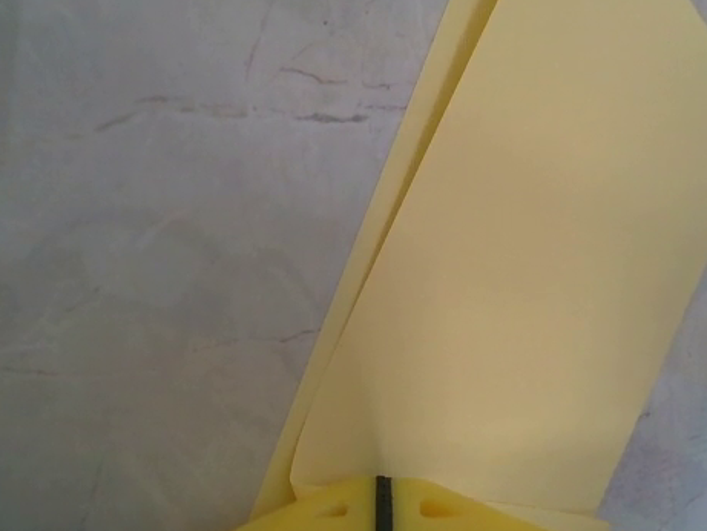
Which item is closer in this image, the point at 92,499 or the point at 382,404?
the point at 92,499

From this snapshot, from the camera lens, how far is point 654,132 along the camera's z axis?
0.406 feet

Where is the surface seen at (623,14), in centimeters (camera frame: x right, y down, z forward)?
(4.8, -4.5, 10.6)

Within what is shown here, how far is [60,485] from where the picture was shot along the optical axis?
62 millimetres

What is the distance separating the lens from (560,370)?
0.120 m

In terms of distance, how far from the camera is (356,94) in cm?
7.5

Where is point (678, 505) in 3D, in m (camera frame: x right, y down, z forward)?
(0.105, 0.077, 0.186)

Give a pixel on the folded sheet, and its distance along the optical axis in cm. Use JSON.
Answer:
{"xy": [557, 221], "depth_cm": 10.8}

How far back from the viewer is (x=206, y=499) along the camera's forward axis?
0.074 m

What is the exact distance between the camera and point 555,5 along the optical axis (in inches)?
3.71

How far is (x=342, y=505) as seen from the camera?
0.260 ft

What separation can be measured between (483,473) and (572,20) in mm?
81

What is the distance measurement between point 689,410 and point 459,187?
130 millimetres

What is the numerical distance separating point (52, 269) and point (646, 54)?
0.111 metres

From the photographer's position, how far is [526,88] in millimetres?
95

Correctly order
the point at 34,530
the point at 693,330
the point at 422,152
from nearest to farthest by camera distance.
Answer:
1. the point at 34,530
2. the point at 422,152
3. the point at 693,330

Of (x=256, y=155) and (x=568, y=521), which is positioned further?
(x=568, y=521)
